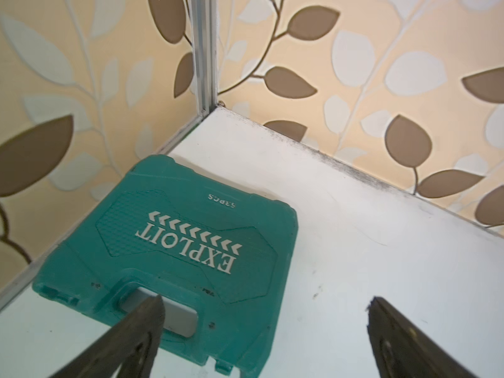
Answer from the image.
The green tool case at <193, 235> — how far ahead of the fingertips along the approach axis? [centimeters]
14.0 centimeters ahead.
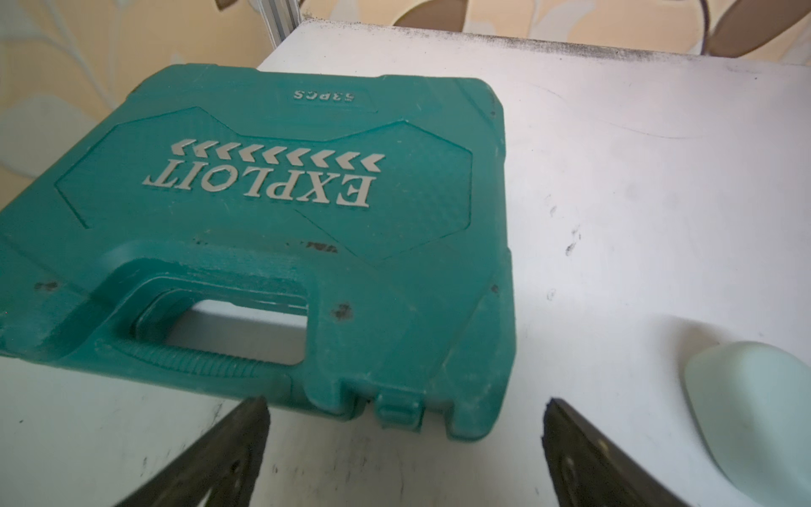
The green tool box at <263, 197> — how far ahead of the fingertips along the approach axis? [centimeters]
6.9 centimeters ahead.
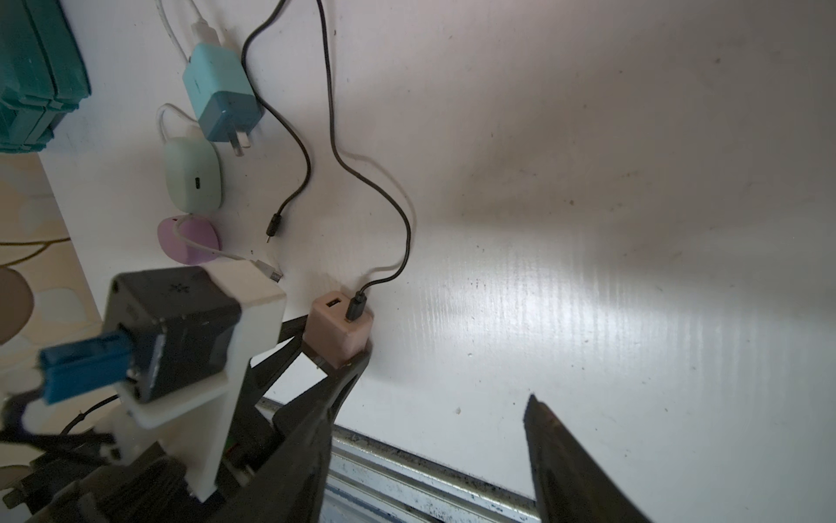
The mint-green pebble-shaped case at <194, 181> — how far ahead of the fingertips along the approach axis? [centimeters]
17.6 centimeters ahead.
